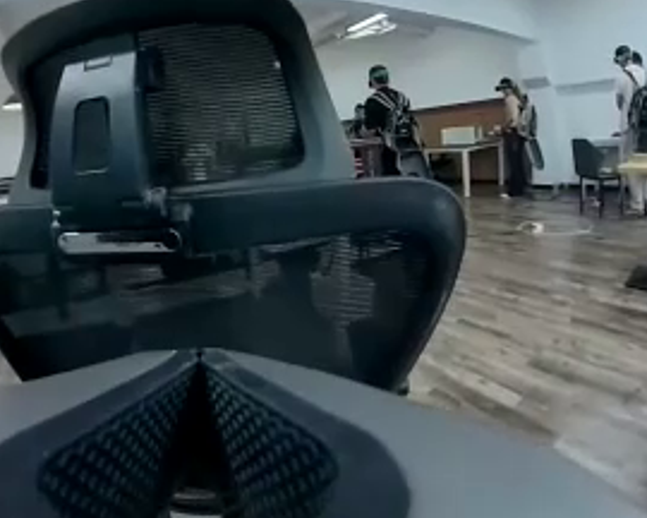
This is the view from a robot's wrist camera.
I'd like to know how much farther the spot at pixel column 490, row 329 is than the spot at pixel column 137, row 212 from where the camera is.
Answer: Around 1.927 m.
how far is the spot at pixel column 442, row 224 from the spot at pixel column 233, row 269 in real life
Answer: Around 0.168 m.
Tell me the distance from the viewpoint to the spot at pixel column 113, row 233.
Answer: Around 0.211 m.
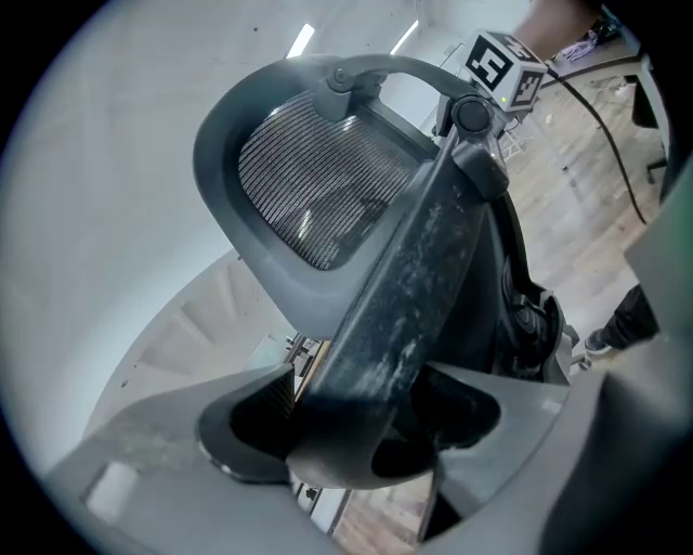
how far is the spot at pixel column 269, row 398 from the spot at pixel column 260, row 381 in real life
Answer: Around 0.011 m.
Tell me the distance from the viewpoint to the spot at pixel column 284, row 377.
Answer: Around 0.086 m.
